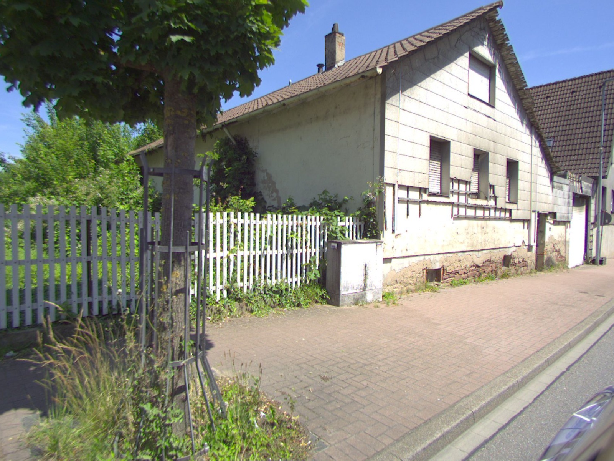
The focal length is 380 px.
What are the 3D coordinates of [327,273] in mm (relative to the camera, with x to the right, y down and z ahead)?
(337, 706, 6541)

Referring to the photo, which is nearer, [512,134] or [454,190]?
[454,190]

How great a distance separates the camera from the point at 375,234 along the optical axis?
7.24 meters

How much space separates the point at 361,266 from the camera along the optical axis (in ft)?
21.4

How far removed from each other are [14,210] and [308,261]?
4.14 meters

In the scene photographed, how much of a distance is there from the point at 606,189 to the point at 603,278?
11247 millimetres

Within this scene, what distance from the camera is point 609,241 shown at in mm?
21383

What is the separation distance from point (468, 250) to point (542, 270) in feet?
20.0

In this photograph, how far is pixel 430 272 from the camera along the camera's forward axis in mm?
8785

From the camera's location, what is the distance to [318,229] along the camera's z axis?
6579 millimetres

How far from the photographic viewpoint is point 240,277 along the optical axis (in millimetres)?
5541

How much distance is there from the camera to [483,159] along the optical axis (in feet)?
34.2

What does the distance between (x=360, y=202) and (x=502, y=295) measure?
349 centimetres

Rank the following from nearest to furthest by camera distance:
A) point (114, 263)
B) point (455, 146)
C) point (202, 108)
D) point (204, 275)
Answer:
point (202, 108), point (204, 275), point (114, 263), point (455, 146)

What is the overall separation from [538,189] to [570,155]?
32.2ft

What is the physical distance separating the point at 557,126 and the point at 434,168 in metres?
17.1

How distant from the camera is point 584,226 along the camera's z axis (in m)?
18.1

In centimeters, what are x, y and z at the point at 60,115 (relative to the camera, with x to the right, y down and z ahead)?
(-175, -78, 258)

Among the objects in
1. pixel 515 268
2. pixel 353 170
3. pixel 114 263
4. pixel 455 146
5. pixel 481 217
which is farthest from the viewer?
pixel 515 268

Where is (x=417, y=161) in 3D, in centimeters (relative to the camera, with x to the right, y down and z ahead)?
(225, -137, 795)

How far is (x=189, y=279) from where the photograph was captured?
19.8 feet

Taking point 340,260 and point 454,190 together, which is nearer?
point 340,260

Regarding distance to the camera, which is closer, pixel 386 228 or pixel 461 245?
pixel 386 228
